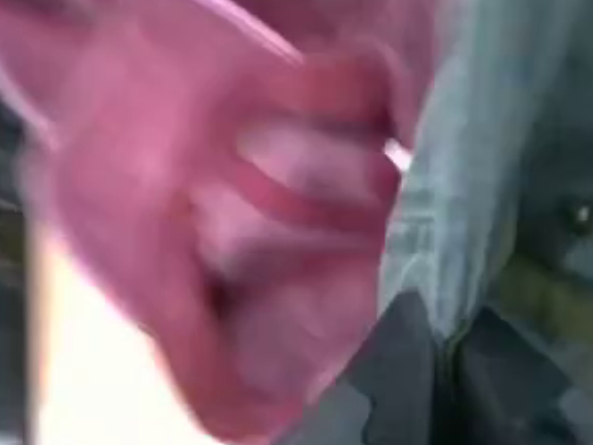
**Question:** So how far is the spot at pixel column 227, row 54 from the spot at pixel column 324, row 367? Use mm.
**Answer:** 154 mm.

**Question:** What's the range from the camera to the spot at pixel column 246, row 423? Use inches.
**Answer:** 11.9 in.

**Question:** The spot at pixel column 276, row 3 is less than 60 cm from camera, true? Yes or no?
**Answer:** Yes.

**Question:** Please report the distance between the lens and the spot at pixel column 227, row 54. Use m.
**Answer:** 0.315 m.

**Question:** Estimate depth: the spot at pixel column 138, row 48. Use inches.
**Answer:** 14.5 in.

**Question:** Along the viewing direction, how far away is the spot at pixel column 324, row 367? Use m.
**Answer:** 0.319 m.

